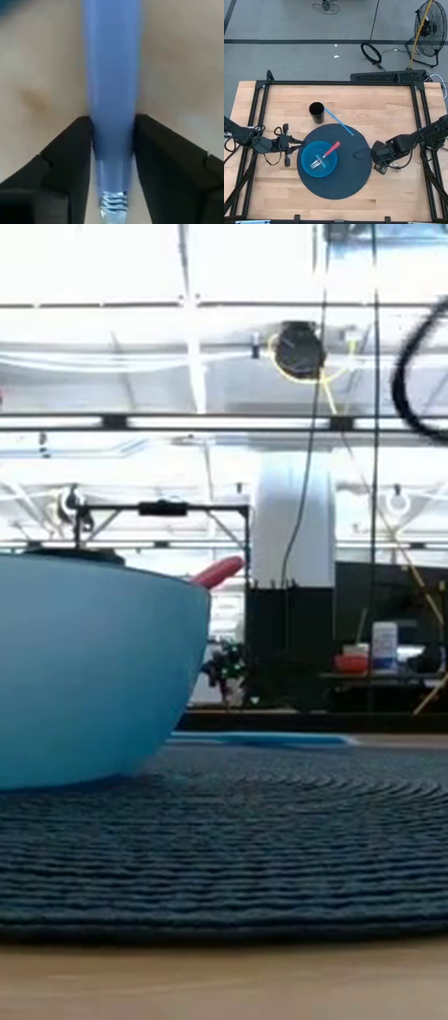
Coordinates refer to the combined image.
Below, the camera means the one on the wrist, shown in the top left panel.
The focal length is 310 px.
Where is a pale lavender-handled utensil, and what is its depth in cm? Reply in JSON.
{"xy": [111, 44], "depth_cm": 9.2}
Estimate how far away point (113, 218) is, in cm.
11.8
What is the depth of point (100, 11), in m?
0.090
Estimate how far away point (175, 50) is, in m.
0.102
